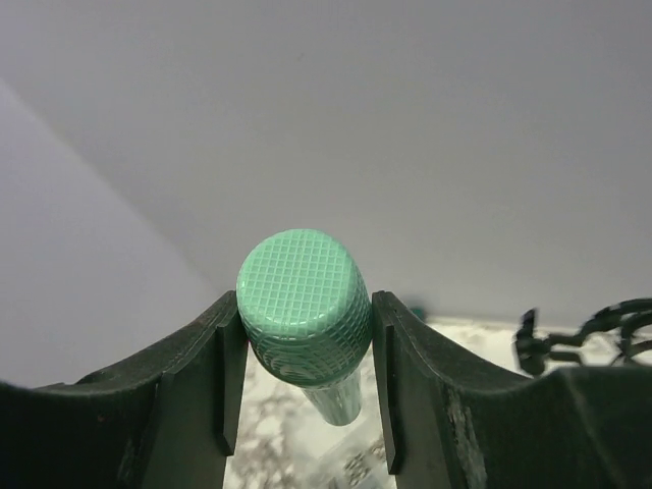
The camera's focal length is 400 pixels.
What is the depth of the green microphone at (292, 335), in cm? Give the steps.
Physical size ≈ 4.0 cm
Edges: (252, 350), (369, 308)
Apparent size = √((369 − 252)² + (350 − 308)²) = 124 px
Distance = focal length × physical size / apparent size = 400 × 4.0 / 124 = 12.9 cm
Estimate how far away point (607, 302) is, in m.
0.537
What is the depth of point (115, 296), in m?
0.829
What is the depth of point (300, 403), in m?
0.729
